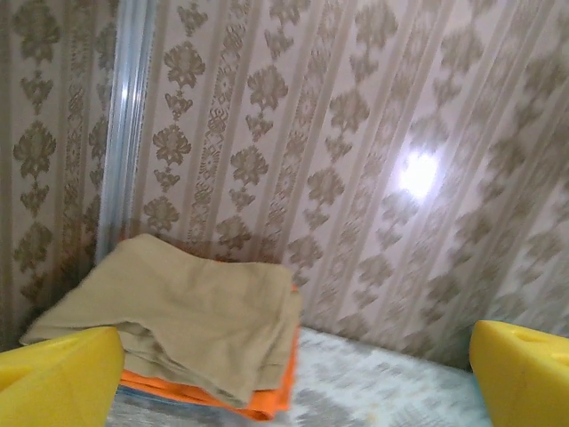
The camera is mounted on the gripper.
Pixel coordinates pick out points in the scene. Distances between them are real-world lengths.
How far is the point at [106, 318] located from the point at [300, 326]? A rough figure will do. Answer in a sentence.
Going straight from the point at [106, 318] to the point at [300, 326] covers 384 millimetres.
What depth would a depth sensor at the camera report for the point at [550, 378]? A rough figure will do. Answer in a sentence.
The camera is separated from the point at [550, 378] by 65 millimetres.
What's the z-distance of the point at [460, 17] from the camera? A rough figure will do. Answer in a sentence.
The z-distance from the camera to the point at [460, 17] is 525 millimetres.
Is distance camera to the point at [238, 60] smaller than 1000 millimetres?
yes
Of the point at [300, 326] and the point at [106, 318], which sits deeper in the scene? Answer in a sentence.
Of the point at [300, 326] and the point at [106, 318], the more remote from the camera is the point at [300, 326].
